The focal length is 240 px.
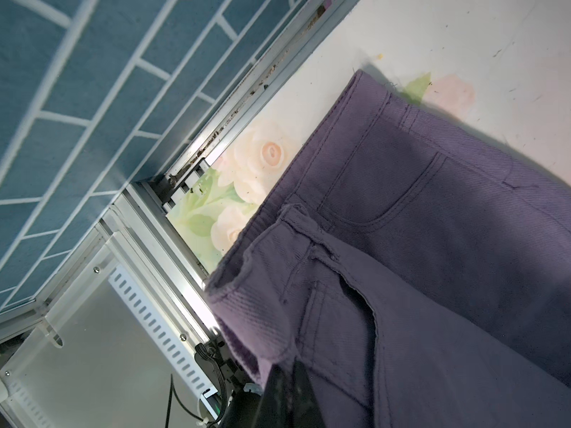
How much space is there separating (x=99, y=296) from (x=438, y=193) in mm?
455

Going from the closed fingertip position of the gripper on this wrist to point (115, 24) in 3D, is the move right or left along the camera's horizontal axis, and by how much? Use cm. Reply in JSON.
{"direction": "left", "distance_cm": 11.3}

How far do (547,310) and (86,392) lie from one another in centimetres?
61.4

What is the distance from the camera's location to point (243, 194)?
279 millimetres

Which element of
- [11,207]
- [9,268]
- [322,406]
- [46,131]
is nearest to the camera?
[322,406]

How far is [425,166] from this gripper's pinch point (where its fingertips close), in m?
0.20

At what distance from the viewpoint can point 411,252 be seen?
228mm

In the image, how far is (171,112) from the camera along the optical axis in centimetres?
26.0

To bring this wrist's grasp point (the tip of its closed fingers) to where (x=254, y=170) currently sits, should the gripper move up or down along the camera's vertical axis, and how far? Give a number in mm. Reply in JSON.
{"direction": "up", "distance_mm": 99}

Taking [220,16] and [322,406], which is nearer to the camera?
[322,406]

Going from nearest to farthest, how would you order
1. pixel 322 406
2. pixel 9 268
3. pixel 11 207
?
1. pixel 322 406
2. pixel 11 207
3. pixel 9 268

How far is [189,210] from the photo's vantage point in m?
0.30

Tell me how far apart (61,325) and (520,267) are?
60.6 centimetres

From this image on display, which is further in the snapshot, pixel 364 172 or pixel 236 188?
pixel 236 188

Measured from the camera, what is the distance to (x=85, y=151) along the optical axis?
0.23 meters

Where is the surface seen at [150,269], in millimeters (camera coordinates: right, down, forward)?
(-182, 71, 325)

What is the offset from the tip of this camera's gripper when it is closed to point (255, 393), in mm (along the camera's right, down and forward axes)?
(-40, 161, 206)

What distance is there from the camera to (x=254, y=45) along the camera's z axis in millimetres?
258

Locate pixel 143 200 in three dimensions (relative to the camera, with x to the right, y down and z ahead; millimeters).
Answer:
(-181, -15, 311)

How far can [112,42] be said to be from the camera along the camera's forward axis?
0.17 meters

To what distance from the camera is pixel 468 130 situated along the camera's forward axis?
0.21 metres

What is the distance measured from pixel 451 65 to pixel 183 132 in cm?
28.5

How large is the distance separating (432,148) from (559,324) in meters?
0.18

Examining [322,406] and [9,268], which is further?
[9,268]

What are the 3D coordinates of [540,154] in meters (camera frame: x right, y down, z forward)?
(0.217, -0.047, 0.201)

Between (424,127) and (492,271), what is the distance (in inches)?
5.50

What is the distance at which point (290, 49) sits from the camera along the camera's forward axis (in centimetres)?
24.8
